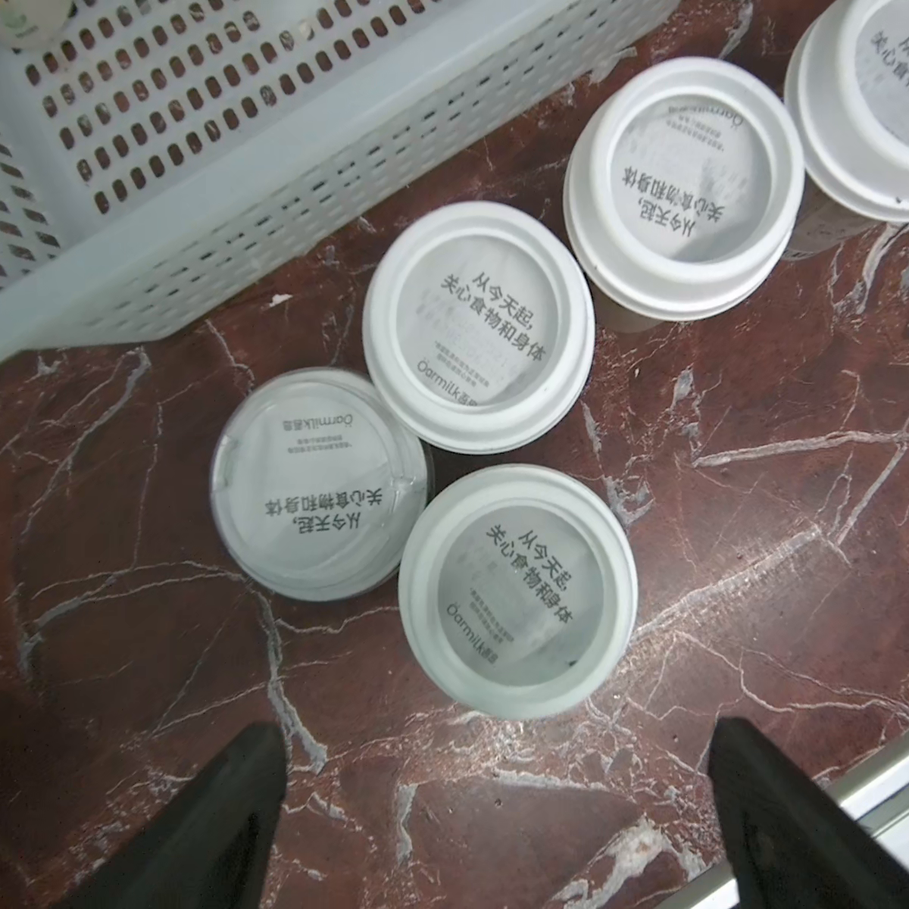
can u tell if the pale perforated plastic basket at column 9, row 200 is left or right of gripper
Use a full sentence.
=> The side of the gripper that the pale perforated plastic basket at column 9, row 200 is on is the left.
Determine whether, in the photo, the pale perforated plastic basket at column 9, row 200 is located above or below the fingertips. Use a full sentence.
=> In the photo, the pale perforated plastic basket at column 9, row 200 is above the fingertips.
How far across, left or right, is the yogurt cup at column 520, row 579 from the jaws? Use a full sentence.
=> In the left-right direction, the yogurt cup at column 520, row 579 is displaced from the claw by 0.3 inches right.
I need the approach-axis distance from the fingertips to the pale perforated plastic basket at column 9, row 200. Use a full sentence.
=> Only counting the approach direction, the pale perforated plastic basket at column 9, row 200 is forward of the fingertip plane by 6.3 inches.
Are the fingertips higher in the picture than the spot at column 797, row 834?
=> Yes.
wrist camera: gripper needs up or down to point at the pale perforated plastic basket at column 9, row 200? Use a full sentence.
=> In image space, the end effector points at the pale perforated plastic basket at column 9, row 200 after moving up.
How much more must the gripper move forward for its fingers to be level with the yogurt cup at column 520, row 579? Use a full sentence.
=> To be level with the yogurt cup at column 520, row 579, the gripper must still advance 2.4 inches.
